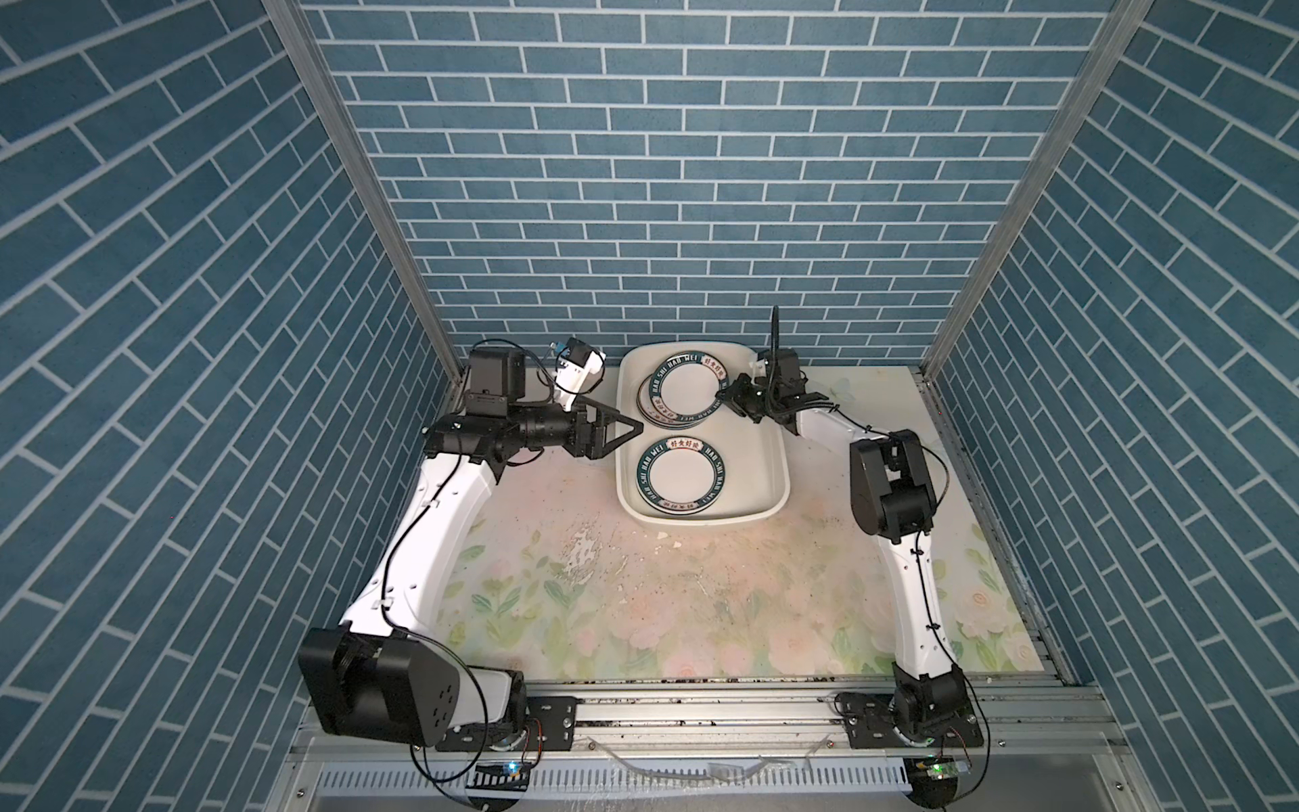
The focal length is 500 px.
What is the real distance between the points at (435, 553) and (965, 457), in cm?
111.2
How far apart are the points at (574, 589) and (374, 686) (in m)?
0.47
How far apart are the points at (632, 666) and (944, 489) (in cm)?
54.6
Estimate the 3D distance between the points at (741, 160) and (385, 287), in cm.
73.0
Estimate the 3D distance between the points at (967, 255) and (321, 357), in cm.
122.1
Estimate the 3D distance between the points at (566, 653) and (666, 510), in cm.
29.8
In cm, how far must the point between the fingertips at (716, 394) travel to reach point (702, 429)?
8.3
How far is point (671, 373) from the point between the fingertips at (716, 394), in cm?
12.3
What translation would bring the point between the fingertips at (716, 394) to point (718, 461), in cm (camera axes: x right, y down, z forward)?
-0.1, 14.2, -6.5
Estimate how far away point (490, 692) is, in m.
0.61
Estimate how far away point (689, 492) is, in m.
0.99
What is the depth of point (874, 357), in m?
1.27
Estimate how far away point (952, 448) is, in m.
1.13
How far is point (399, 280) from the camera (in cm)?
103.6
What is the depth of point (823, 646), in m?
0.83
